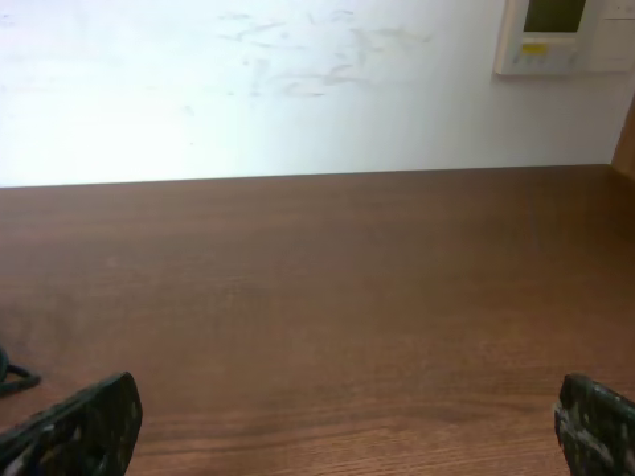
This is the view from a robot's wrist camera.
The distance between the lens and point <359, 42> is 55.5 cm.
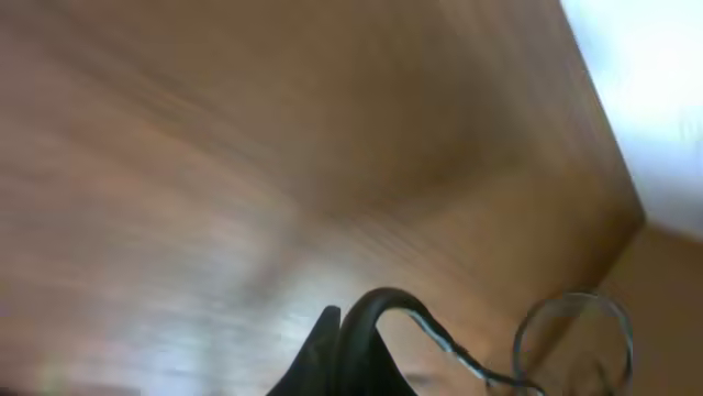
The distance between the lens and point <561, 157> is 64.2 cm.
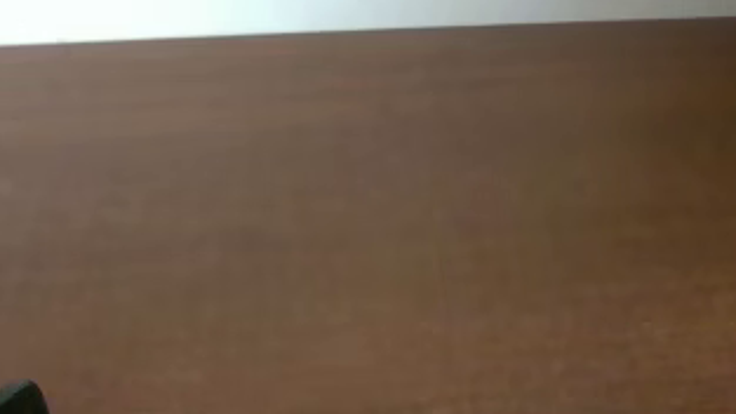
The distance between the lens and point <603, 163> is 46.5 cm.
